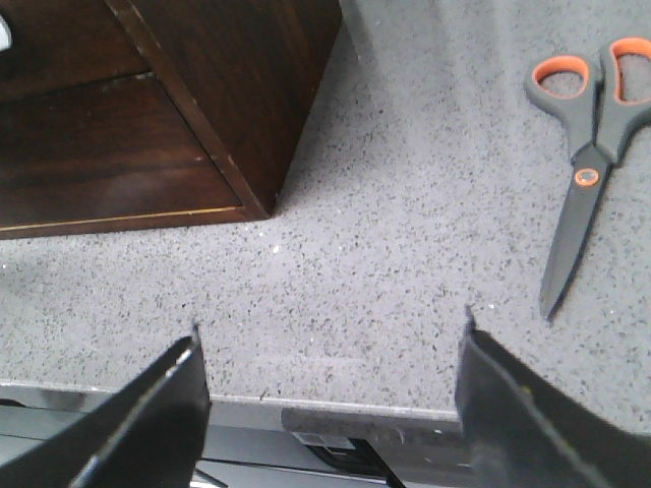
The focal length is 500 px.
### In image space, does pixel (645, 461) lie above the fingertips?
no

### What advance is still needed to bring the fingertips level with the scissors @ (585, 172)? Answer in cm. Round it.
15

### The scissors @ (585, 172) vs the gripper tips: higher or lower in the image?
higher

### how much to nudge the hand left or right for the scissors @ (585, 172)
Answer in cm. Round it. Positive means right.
13

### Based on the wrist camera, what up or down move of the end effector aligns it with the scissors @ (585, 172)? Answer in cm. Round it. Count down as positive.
-1

